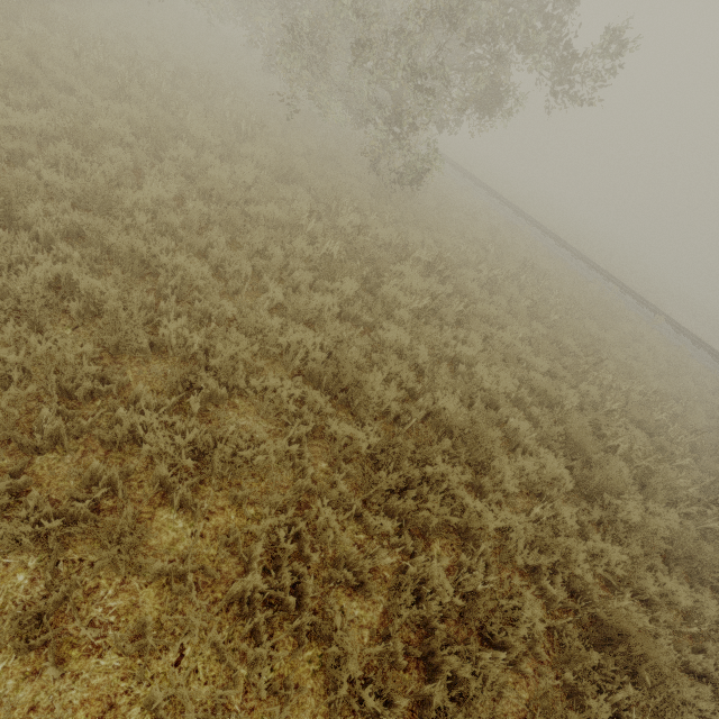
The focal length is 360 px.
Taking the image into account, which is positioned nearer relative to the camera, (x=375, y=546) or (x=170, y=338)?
(x=375, y=546)

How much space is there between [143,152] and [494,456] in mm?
8709

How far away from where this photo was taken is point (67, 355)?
3270 millimetres

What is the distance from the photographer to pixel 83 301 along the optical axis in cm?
416

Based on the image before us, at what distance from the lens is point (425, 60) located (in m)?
9.55

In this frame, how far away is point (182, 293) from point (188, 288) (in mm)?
342

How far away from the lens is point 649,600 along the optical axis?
5105mm

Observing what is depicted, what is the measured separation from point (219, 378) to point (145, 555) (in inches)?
75.0

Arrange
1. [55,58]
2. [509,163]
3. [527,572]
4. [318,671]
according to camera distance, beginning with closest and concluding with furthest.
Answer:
[318,671] < [527,572] < [55,58] < [509,163]

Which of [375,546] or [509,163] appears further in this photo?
[509,163]

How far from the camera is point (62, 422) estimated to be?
3039 mm

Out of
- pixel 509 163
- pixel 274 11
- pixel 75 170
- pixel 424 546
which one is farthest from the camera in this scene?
pixel 509 163

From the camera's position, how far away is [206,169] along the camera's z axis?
780cm

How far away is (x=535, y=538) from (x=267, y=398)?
426cm

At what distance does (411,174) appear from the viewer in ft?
38.1

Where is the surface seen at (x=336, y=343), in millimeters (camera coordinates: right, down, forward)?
(-379, -268, 5918)

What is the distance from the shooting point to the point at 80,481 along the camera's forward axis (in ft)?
10.4

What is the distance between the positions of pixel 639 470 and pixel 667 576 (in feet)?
7.98

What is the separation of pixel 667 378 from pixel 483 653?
1353 centimetres

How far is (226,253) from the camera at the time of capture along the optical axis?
5.95 m

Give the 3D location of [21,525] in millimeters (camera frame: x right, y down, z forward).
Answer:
(-2381, 1169, 2535)

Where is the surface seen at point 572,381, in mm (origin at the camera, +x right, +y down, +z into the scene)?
(5089, 524, 8594)
